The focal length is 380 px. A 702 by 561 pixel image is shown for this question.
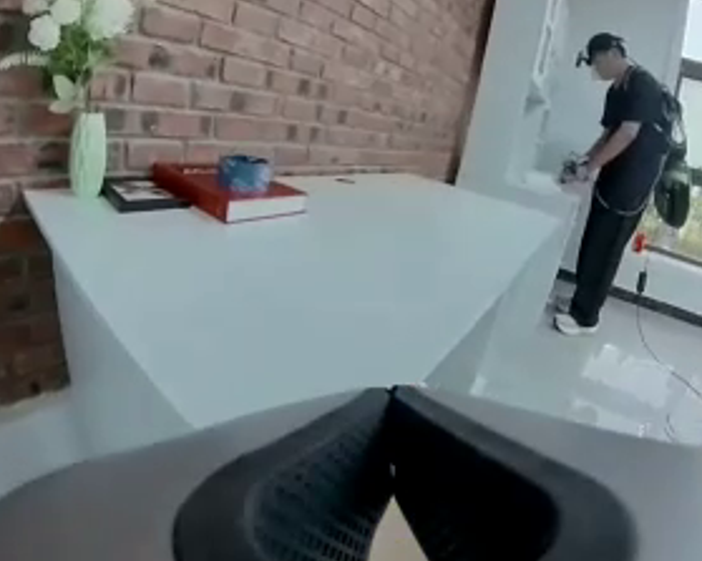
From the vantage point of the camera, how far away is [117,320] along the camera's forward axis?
0.288 meters

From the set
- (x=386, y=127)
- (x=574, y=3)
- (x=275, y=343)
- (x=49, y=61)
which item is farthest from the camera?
(x=574, y=3)

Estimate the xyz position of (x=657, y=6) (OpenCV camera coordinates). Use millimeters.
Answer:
(2153, -1850, 1710)

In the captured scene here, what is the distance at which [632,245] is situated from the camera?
89.99 inches

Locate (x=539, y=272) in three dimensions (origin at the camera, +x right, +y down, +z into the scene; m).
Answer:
(0.865, -0.015, 1.629)

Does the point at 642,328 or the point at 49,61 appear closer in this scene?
the point at 49,61

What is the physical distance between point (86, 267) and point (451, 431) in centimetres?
38.5

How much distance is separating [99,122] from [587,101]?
9.415ft

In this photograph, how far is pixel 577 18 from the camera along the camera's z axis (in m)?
2.034

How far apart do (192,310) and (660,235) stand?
3171 mm

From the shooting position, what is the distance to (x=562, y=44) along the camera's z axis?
1.850 m

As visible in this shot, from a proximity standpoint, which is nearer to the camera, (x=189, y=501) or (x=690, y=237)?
(x=189, y=501)

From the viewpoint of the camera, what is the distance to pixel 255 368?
0.278m

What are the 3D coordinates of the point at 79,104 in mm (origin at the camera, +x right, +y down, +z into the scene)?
(-387, -228, 438)

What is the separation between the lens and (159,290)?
0.343 metres

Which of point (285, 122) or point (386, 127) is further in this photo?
point (386, 127)

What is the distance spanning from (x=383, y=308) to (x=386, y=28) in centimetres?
96.9

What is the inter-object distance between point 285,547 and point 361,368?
0.752 feet

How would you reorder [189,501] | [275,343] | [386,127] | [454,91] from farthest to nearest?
[454,91] → [386,127] → [275,343] → [189,501]

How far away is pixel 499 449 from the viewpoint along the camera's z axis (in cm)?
7.7

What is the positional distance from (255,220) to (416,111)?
0.995 m

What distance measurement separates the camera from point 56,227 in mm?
403

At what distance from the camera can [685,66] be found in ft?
6.220
